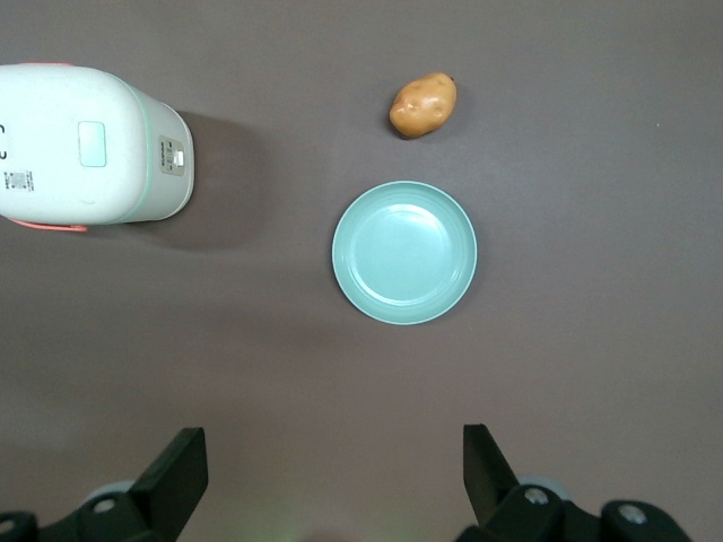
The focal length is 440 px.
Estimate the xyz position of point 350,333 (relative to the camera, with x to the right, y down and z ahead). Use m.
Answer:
(-0.023, 0.091, 0.637)

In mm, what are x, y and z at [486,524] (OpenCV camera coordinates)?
(23, 50, 85)

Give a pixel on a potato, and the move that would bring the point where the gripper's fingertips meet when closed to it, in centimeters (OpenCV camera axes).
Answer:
[425, 105], offset (8.4, -26.2, 39.1)

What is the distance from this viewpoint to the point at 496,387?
640 millimetres

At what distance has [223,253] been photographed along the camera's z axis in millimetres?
630

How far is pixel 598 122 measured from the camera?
0.589 metres

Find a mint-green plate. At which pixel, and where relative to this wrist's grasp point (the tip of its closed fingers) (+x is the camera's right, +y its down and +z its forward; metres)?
[406,252], offset (0.065, -0.080, 0.457)

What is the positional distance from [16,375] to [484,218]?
2.443ft

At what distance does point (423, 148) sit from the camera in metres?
0.602

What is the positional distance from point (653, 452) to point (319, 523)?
52.0cm

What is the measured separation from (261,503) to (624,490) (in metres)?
0.557

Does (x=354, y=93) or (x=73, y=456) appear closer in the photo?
(x=354, y=93)

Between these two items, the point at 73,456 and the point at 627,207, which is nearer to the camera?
the point at 627,207

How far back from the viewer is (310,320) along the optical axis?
63.7 cm

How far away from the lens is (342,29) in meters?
0.586

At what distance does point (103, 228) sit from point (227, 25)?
339 millimetres

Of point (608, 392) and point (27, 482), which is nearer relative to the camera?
point (608, 392)

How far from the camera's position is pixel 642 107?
0.584 meters

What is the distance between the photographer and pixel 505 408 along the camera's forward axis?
64.4cm
